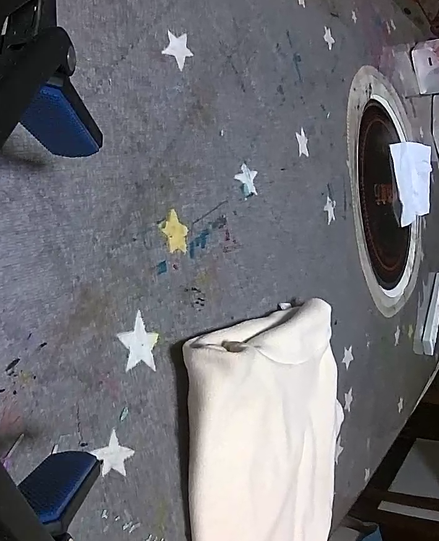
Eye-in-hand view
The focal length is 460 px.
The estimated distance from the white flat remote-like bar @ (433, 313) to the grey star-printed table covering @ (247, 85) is 57.6 centimetres.
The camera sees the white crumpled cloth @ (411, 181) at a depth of 62.6 centimetres.
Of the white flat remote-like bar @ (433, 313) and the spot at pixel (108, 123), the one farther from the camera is the white flat remote-like bar @ (433, 313).
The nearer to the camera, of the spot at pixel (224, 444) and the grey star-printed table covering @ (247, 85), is the spot at pixel (224, 444).
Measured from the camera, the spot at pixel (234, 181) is 28.0 centimetres away.
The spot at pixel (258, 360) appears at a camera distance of 24.6 centimetres.
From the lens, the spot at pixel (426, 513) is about 214.6 centimetres away.
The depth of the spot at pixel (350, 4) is 47.8 centimetres.
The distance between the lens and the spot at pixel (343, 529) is 116.1 centimetres.
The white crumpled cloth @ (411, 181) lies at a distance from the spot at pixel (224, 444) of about 53.1 centimetres.
